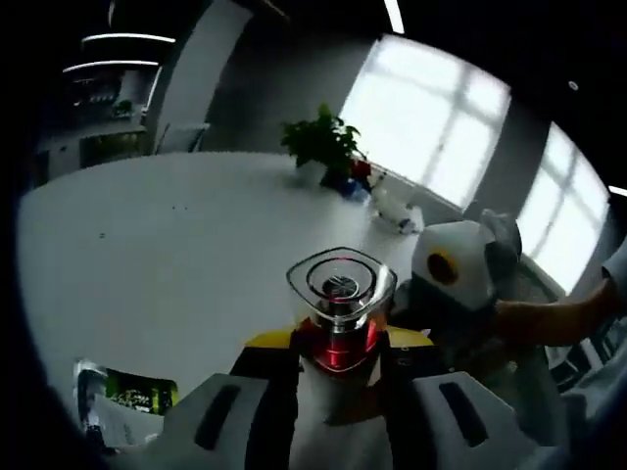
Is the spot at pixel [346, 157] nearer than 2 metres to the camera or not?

yes

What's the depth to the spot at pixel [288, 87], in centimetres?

Estimated at 208.4 centimetres.

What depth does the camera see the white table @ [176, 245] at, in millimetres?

About 295 millimetres.

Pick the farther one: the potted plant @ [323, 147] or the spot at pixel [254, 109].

The more distant is the spot at pixel [254, 109].

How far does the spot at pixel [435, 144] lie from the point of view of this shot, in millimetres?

Depth: 1900 millimetres.

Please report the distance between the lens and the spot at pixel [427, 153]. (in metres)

The camera is 1.966 metres from the spot at pixel [427, 153].

